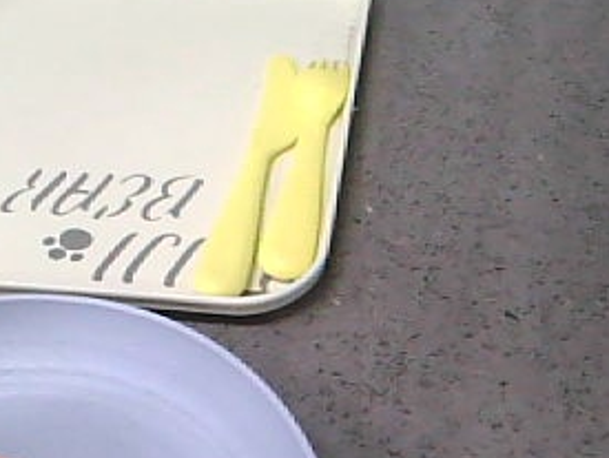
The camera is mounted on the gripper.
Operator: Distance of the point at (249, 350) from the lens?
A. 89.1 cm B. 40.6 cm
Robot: B.
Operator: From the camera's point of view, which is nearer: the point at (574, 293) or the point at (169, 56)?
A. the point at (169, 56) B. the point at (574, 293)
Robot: B.
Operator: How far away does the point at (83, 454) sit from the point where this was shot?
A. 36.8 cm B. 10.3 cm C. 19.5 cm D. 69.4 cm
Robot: A.
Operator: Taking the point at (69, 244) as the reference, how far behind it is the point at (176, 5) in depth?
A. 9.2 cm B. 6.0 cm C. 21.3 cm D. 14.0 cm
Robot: D.
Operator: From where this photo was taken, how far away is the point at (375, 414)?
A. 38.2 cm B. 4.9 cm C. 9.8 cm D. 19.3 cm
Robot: A.
